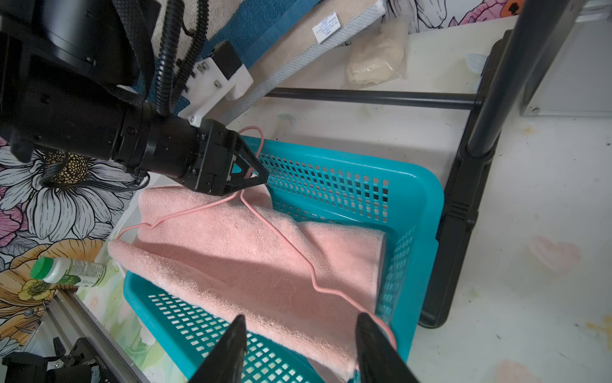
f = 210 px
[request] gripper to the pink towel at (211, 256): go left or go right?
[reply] left
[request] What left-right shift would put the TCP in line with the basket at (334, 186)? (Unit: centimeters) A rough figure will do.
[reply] 4 cm to the right
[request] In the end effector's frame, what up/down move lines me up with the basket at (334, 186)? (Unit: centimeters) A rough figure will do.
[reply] 2 cm down
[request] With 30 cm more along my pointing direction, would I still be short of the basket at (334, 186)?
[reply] nope
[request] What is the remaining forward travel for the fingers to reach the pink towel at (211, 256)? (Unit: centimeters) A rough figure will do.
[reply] 18 cm
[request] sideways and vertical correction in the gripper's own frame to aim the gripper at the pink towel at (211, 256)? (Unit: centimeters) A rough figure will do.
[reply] 13 cm to the left, 12 cm down
